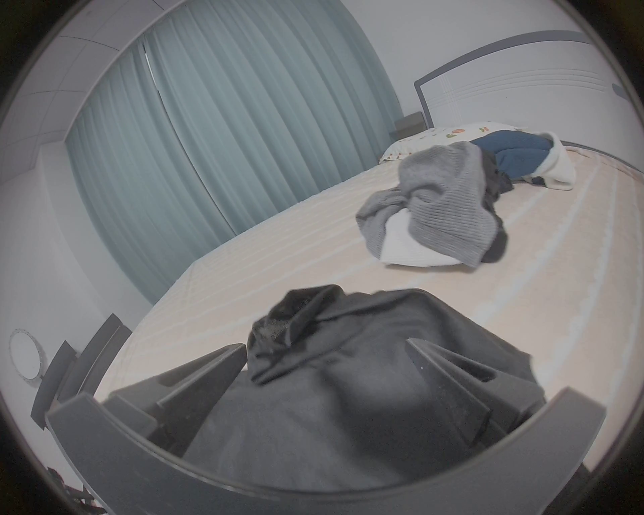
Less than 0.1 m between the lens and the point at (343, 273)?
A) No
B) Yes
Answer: A)
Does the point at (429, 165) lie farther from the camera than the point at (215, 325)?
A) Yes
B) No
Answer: B)
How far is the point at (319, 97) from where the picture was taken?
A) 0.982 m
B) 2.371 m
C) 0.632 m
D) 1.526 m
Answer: A)
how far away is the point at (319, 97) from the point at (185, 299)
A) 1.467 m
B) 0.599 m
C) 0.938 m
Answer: A)
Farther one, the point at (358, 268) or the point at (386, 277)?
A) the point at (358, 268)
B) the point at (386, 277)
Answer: A)
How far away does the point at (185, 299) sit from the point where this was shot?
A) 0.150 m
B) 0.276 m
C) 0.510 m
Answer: C)
